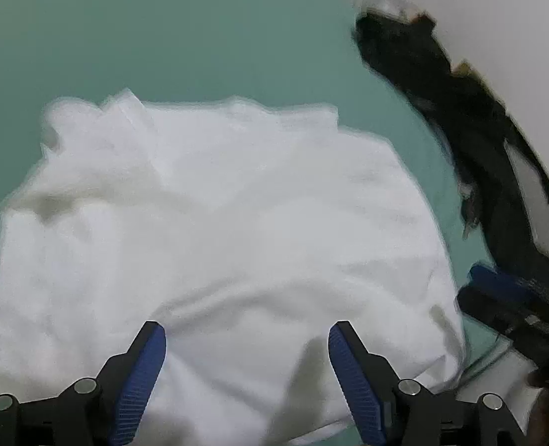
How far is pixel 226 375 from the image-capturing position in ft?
0.37

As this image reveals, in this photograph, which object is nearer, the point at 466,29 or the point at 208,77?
the point at 208,77

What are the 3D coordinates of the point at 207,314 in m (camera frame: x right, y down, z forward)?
(-0.026, 0.036, 0.116)

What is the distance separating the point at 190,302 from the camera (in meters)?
0.12

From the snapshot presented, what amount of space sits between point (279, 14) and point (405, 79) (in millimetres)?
267

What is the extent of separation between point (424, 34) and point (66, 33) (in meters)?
0.79

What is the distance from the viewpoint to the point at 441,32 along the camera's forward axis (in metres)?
1.68

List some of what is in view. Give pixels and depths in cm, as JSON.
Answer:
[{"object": "white garment", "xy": [211, 258], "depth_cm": 12.8}, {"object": "green bed sheet", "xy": [102, 44], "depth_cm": 21.4}]

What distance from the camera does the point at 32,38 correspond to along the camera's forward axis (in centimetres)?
18.2

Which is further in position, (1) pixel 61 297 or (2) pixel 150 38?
(2) pixel 150 38

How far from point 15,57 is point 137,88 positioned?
0.13 metres

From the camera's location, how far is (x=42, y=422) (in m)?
0.05

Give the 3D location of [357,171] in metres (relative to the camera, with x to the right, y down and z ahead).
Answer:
(0.052, -0.032, 0.186)

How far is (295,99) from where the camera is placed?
11.62 inches

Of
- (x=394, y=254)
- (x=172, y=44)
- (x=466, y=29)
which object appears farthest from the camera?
(x=466, y=29)

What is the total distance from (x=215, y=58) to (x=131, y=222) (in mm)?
218

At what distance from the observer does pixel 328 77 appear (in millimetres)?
375

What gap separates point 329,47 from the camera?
1.528ft
